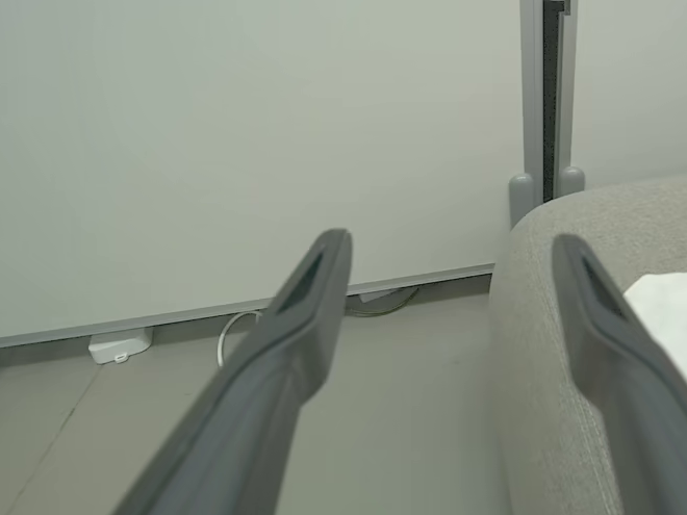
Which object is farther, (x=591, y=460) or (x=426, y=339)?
(x=426, y=339)

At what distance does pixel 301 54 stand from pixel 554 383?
51.6 centimetres

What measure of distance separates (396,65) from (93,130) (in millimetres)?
408

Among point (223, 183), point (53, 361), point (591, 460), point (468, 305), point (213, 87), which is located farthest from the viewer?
point (53, 361)

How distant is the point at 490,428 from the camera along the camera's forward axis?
66.6 cm

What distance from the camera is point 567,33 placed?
601mm

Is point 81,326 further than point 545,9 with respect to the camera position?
Yes

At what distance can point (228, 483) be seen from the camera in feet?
0.216

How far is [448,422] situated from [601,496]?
0.457 m

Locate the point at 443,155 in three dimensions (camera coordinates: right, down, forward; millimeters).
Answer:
(144, -149, 718)

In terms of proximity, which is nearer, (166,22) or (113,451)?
(166,22)

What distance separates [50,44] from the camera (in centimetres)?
67.1

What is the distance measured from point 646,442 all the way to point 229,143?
2.365 ft

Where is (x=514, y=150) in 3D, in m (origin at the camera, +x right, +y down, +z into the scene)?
(0.248, -0.158, 0.705)

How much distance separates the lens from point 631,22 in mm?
583

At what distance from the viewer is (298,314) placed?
8.6 cm

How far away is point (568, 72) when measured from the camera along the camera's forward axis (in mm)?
631

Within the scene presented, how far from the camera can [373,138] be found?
71.1 centimetres

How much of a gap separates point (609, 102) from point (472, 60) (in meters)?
0.212

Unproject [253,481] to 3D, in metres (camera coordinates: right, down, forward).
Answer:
(-0.011, 0.028, 0.069)

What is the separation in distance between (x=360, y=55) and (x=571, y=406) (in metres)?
0.511

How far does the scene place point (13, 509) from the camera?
76.2 cm

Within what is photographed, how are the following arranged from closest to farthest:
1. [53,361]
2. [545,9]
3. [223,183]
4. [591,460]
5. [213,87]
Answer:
1. [591,460]
2. [545,9]
3. [213,87]
4. [223,183]
5. [53,361]
